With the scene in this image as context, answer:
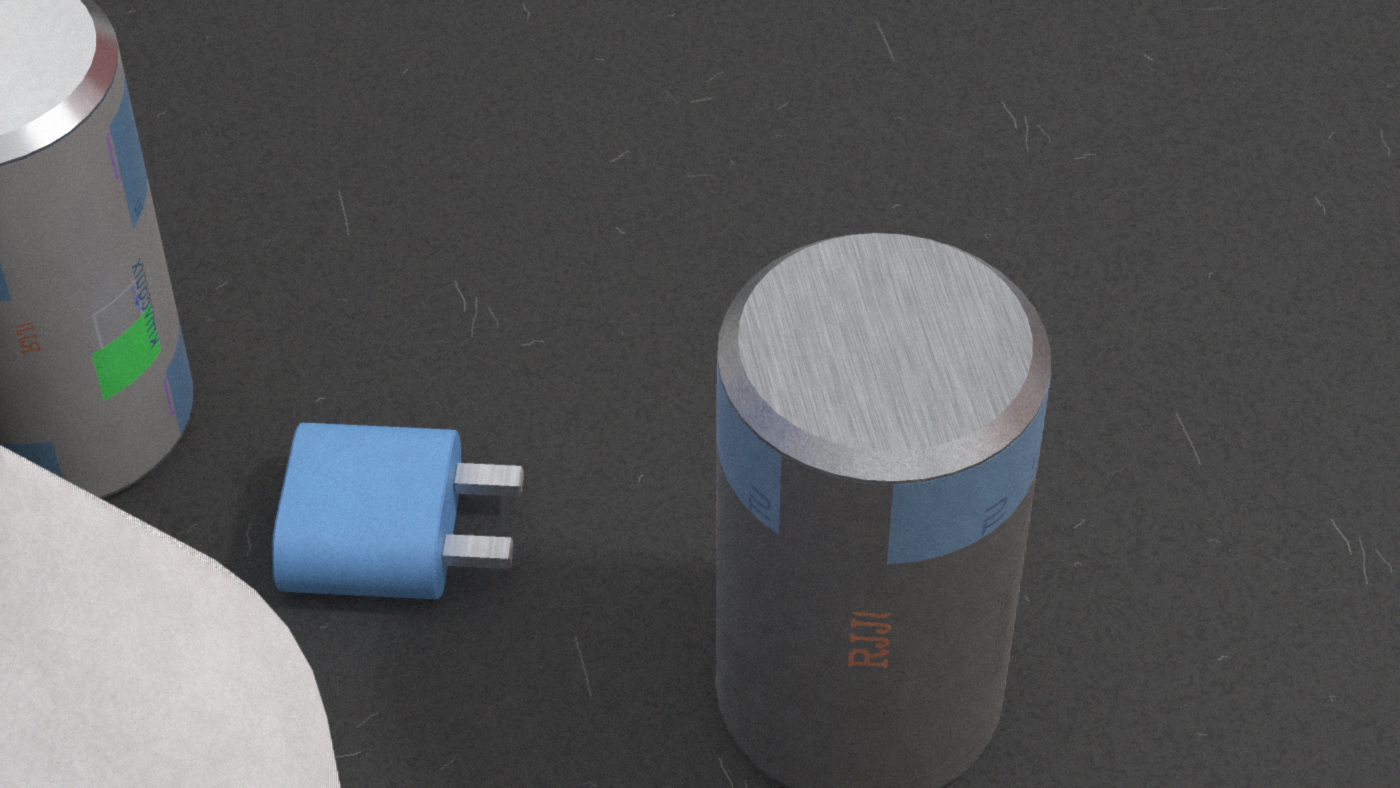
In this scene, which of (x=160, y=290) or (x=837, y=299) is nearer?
(x=837, y=299)

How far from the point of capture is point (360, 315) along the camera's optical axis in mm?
694

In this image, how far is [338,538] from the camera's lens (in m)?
0.62

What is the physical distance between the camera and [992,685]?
58.0 cm

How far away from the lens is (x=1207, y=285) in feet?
2.30

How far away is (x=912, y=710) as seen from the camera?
564 millimetres

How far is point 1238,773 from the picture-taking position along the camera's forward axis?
0.60 m

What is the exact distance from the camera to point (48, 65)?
1.890ft

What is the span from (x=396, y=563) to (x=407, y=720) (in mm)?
37

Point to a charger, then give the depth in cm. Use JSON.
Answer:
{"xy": [381, 511], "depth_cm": 62.4}

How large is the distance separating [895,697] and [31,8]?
243 mm

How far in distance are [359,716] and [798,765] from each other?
4.08 inches

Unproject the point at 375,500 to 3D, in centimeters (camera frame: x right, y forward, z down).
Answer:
(-7.6, 62.6, 2.5)

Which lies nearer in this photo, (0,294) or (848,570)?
(848,570)

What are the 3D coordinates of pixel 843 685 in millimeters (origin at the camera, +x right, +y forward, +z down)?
(30, 556, 61)

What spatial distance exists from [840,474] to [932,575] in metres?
0.04

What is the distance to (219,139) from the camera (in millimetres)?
738

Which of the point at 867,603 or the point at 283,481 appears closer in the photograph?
the point at 867,603
